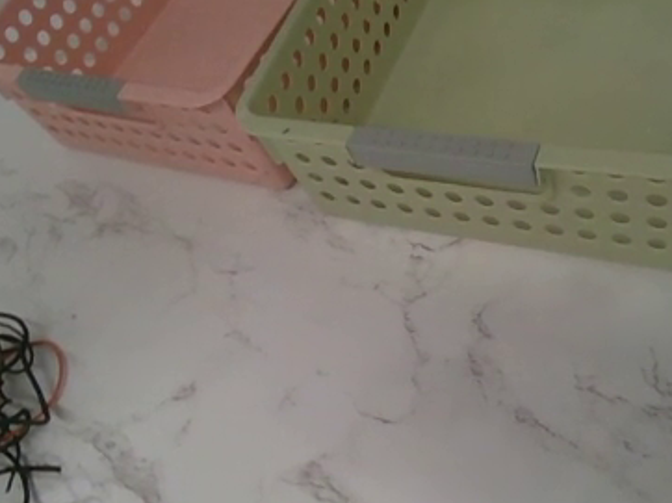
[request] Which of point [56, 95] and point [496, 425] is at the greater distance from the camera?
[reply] point [56, 95]
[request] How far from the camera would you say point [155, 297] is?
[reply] 41.2 cm
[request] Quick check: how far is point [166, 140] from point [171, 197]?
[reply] 4.6 cm
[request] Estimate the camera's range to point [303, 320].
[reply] 36.7 cm
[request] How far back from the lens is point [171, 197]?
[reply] 45.5 cm
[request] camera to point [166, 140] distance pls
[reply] 42.0 cm
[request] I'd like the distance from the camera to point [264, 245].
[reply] 40.5 cm
